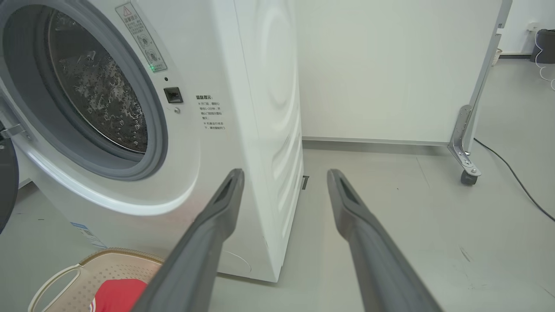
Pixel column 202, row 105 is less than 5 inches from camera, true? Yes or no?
No
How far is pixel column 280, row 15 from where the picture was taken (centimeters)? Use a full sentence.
From where the picture was taken, pixel column 280, row 15 is about 43.9 centimeters away.
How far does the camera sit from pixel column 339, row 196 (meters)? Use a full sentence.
From the lens, pixel column 339, row 196 is about 0.097 meters away.
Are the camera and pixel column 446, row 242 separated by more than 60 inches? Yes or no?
No
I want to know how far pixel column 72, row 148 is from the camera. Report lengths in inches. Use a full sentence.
Pixel column 72, row 148 sits 17.3 inches from the camera.
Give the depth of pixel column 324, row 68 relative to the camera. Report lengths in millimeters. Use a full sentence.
The z-distance from the camera to pixel column 324, row 68 is 813 millimeters.
